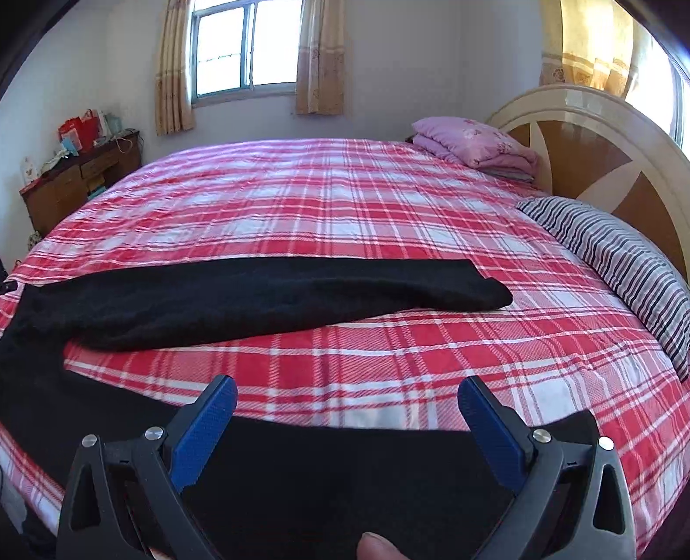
Camera-wise, the red plaid bed located at column 344, row 207 or the folded pink quilt located at column 475, row 146, which is closer? Answer in JSON.
=> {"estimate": "red plaid bed"}
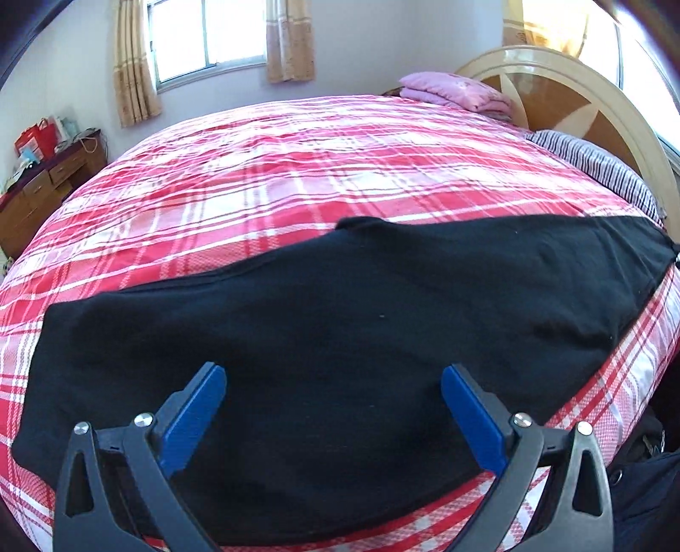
Camera-wise, the folded pink blanket located at column 454, row 91 or the surface at column 352, row 380, which is closer? Answer in JSON.
=> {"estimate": "surface at column 352, row 380"}
